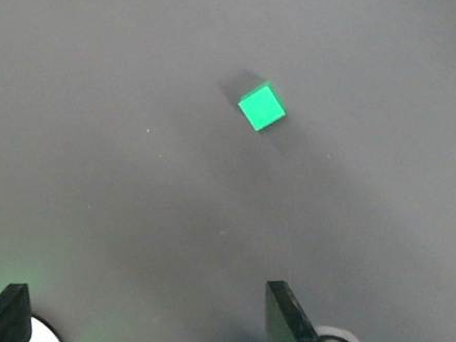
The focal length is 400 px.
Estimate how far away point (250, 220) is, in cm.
49.3
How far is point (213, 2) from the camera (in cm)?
42.5
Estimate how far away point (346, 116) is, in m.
0.427
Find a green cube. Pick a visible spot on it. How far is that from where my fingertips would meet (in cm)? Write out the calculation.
Where the fingertips would meet: at (149, 308), depth: about 16.4 cm
Green cube: at (262, 105), depth: about 41.7 cm
Ahead = object depth - fingertip depth = 41.7 - 16.4 = 25.3 cm
Right of the fingertips: about 10.1 cm
Down from the fingertips: about -11.5 cm
Straight-line distance = sqrt(ahead^2 + right^2 + down^2) = sqrt(25.3^2 + 10.1^2 + (-11.5)^2) = 29.6 cm
